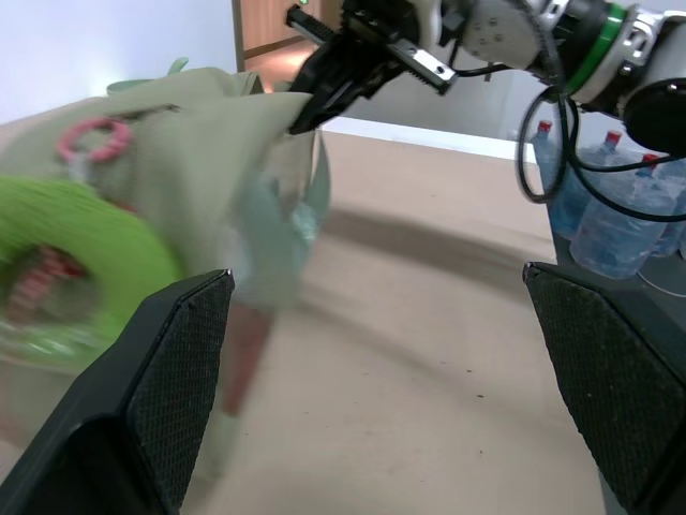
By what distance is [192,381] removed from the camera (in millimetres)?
76

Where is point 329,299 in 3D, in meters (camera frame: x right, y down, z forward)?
(-0.010, 0.031, 0.320)

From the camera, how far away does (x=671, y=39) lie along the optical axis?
26.3cm

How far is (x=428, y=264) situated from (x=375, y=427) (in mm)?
169

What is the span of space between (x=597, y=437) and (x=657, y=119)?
28.9 cm

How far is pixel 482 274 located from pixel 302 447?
8.46 inches

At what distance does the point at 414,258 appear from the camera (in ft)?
1.223

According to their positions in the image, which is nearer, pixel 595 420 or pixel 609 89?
pixel 595 420

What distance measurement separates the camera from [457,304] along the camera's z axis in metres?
0.326

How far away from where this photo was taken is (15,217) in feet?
0.442

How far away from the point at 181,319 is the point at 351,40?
0.792ft

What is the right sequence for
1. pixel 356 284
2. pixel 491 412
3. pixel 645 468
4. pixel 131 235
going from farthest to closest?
pixel 356 284
pixel 491 412
pixel 131 235
pixel 645 468

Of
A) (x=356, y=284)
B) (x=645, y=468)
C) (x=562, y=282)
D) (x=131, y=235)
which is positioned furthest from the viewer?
(x=356, y=284)

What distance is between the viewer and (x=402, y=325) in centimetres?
30.2

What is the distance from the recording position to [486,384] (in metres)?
0.263

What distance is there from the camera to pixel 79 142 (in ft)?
0.553

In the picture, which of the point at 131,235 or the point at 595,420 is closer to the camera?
the point at 595,420

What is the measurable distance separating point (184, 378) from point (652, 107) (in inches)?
12.85

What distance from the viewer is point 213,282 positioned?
0.093 metres

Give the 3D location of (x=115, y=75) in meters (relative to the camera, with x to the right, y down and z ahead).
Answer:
(-0.417, -0.336, 0.762)

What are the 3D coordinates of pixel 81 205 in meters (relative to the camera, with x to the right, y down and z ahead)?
(-0.088, -0.018, 0.140)

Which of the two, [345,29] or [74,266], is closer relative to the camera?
[74,266]

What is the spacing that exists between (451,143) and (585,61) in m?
0.365
